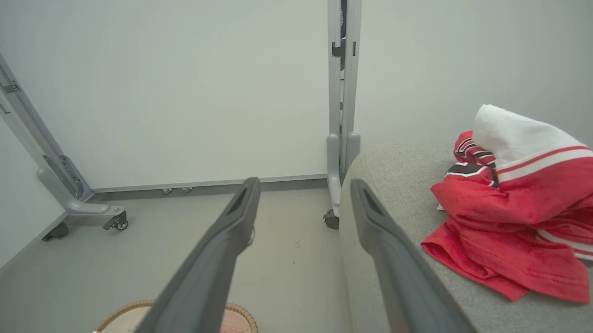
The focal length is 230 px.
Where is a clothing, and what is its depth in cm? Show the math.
Position in the image: (484, 243)
Edges: (504, 294), (513, 113)
Span in the image = √((513 − 504)² + (294 − 113)²) = 181 px
Physical span ≈ 16.1 cm
Depth = focal length × physical span / span in the image = 230 × 16.1 / 181 = 20.5 cm
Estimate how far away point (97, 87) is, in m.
0.66
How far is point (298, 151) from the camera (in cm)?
77.4
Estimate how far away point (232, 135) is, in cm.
74.4
